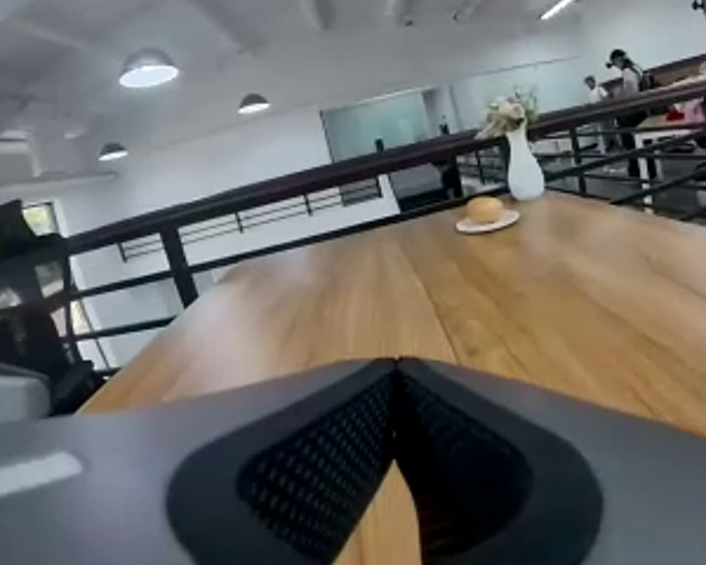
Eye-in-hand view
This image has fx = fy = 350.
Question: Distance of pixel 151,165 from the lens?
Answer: About 6.05 m.

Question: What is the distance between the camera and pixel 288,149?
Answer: About 6.08 m.

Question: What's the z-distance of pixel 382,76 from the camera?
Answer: About 5.56 m.

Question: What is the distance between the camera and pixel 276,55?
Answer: About 5.47 m.

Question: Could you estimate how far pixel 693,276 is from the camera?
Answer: About 0.34 m.

